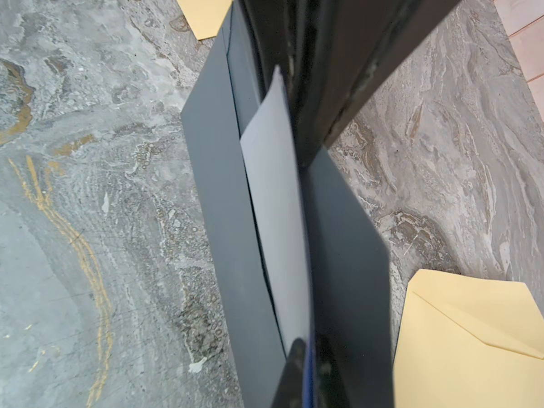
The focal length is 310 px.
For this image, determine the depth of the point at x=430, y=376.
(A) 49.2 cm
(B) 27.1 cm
(B)

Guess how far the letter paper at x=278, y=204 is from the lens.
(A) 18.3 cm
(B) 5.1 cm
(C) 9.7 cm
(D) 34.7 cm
(C)

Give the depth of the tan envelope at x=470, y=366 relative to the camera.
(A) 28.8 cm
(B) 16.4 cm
(A)

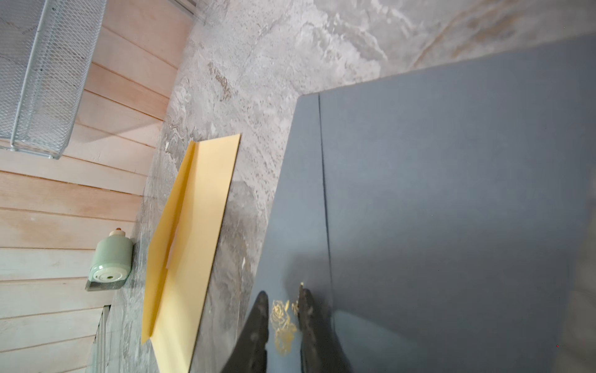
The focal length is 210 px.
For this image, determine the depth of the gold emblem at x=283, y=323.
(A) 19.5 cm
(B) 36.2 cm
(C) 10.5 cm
(C)

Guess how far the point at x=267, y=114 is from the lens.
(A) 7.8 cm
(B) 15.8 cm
(B)

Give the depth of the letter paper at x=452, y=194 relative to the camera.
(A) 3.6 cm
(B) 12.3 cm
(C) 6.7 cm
(C)

